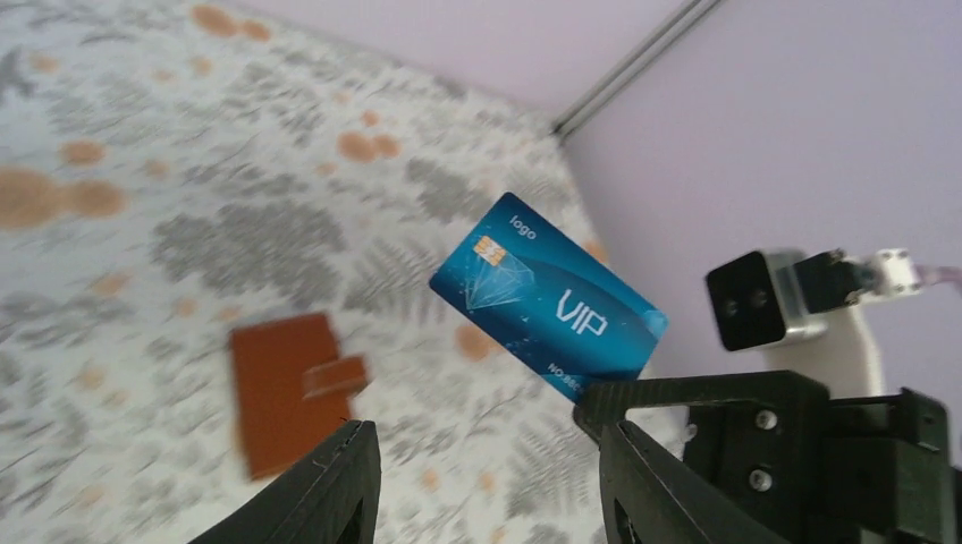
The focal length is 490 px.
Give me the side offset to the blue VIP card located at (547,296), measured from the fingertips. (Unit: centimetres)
right by 2.1 centimetres
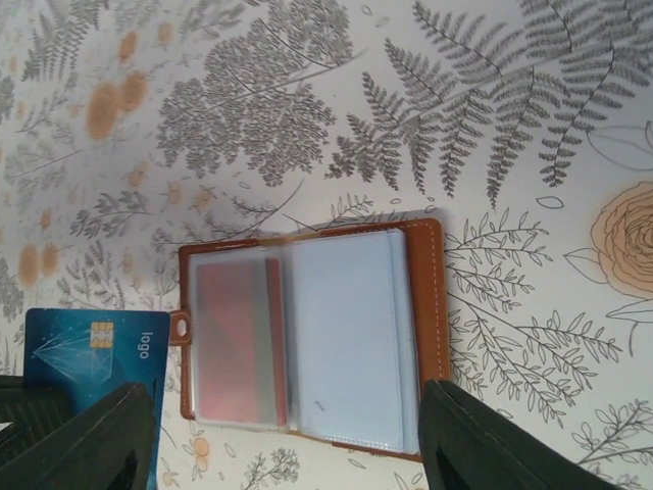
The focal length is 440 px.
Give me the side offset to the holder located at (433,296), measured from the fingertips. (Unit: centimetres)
right by 5.9 centimetres
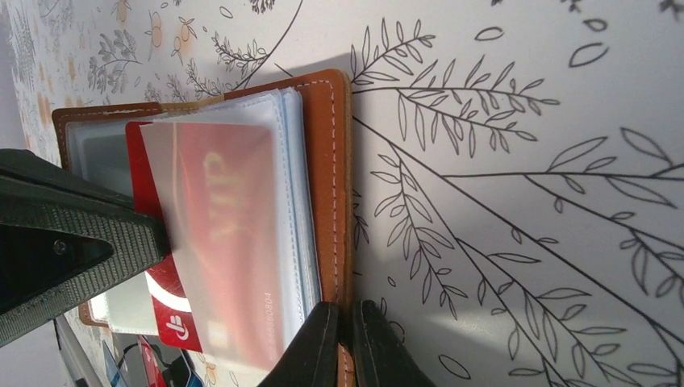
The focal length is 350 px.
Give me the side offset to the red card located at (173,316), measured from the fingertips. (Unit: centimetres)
left by 6.7 centimetres
